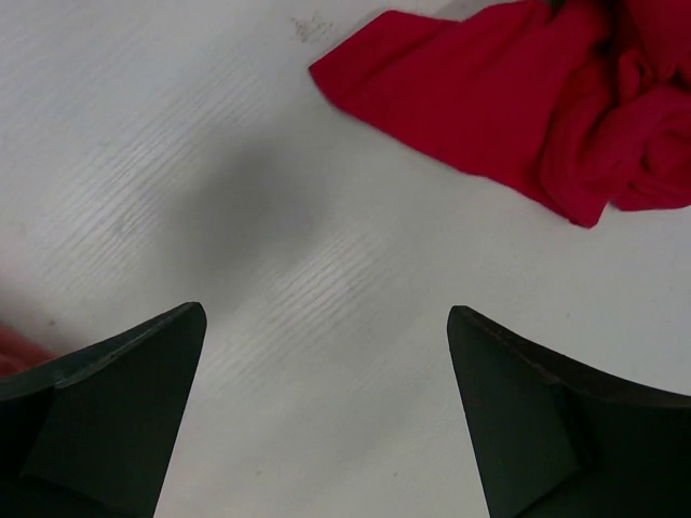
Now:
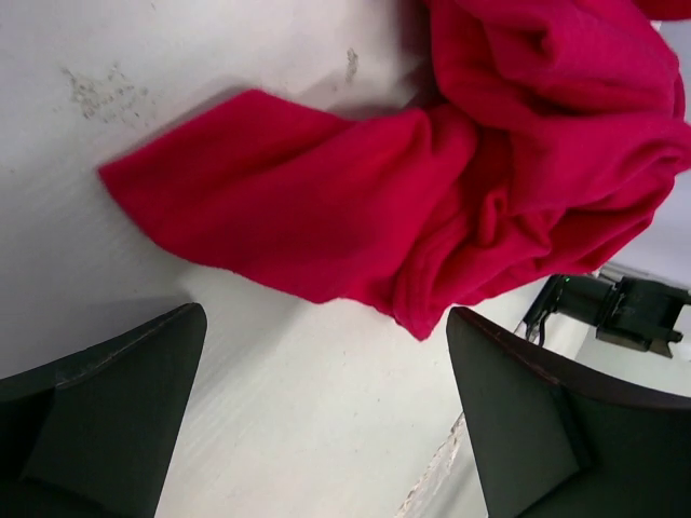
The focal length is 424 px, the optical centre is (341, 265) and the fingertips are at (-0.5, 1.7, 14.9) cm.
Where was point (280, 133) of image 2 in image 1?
[412, 34]
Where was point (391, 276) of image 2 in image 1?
[535, 158]
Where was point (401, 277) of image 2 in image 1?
[544, 159]
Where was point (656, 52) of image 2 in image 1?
out of view
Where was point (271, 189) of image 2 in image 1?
[407, 72]
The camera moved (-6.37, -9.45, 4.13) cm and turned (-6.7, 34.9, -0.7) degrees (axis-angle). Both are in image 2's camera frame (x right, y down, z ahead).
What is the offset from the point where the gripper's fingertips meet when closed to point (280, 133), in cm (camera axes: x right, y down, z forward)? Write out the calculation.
In image 1: (412, 34)
Lens distortion: small
With the camera's turn undone = (412, 34) rotated by (6.7, -34.9, 0.7) degrees = (138, -63)
Disparity in y = -63 - 133 = -196 px
Pixels from centre = -63 - 265 = -328 px
Depth = (focal length * move down - pixels from centre * move ahead) / disparity = (424 * (-9.45) - (-328) * 4.13) / (-196) = (-4006.8 - (-1354.64)) / (-196) = -2652.16 / (-196) = 13.5 cm
Right of the camera = (x - centre x) * depth / focal length = (280 - 341) * 13.5 / 424 = -1.9 cm
Down from the camera = (y - centre y) * depth / focal length = (133 - 265) * 13.5 / 424 = -4.2 cm
From the fingertips = (right, down, depth) - fingertips = (-1.9, -4.2, 13.5) - (-0.5, 1.7, 14.9) = (-1.4, -5.9, -1.4) cm
Between the fingers? no
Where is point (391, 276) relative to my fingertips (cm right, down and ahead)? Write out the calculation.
In image 1: (535, 158)
Lens distortion: small
With the camera's turn undone = (535, 158) rotated by (6.7, -34.9, 0.7) degrees = (267, 114)
Disparity in y = 114 - 276 = -162 px
Pixels from centre = 114 - 265 = -151 px
Depth = (focal length * move down - pixels from centre * move ahead) / disparity = (424 * (-9.45) - (-151) * 4.13) / (-162) = (-4006.8 - (-623.63)) / (-162) = -3383.17 / (-162) = 20.9 cm
Right of the camera = (x - centre x) * depth / focal length = (391 - 341) * 20.9 / 424 = 2.5 cm
Down from the camera = (y - centre y) * depth / focal length = (276 - 265) * 20.9 / 424 = 0.5 cm
From the fingertips = (right, down, depth) - fingertips = (2.5, 0.5, 20.9) - (-0.5, 1.7, 14.9) = (3.0, -1.2, 6.0) cm
Between the fingers? no
